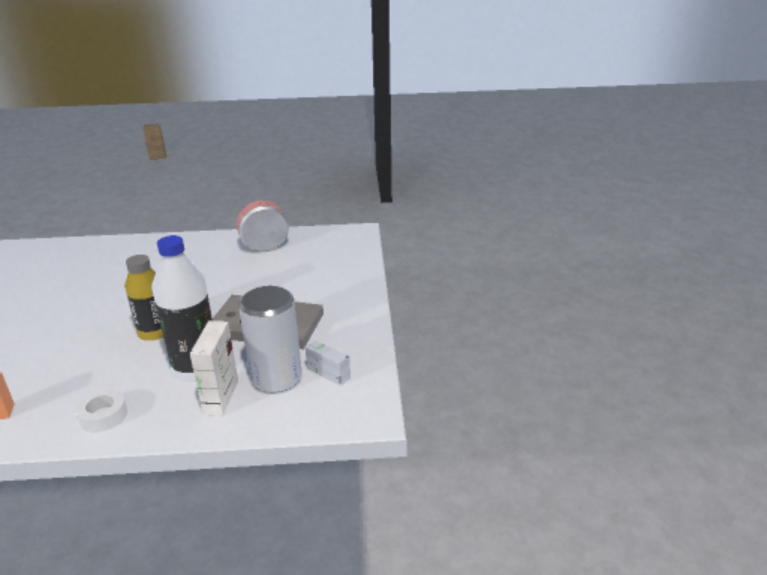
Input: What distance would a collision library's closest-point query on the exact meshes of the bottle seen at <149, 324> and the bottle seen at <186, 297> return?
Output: 61 mm.
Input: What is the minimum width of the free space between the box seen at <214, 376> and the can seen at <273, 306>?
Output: 16 mm.
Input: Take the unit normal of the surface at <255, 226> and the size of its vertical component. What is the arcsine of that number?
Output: 0°.
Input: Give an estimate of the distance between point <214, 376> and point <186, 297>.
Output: 103 mm.
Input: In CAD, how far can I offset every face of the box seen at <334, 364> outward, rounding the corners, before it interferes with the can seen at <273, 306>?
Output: 8 mm.
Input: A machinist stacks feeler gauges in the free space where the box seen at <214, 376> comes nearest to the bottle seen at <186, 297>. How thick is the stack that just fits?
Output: 15 mm.
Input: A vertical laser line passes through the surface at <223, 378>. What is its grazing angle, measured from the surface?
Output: 0°.
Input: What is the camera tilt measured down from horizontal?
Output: 32°.
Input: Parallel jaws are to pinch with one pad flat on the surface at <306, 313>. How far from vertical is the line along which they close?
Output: 1°.
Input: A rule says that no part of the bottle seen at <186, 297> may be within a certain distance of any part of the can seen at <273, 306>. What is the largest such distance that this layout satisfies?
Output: 48 mm.
